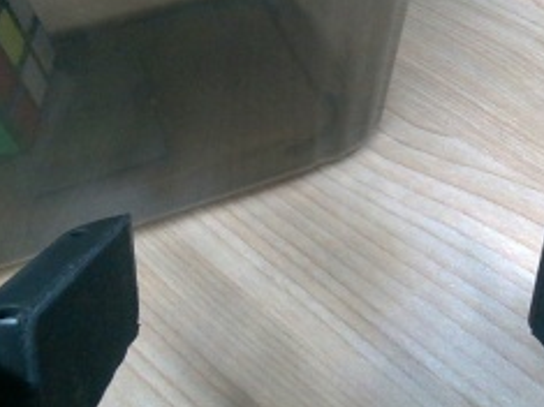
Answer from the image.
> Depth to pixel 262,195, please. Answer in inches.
~6.4 inches
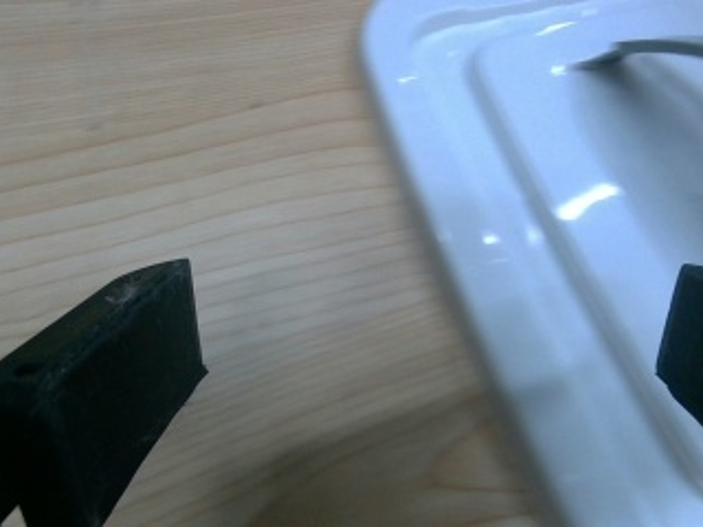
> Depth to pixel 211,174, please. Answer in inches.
~6.3 inches
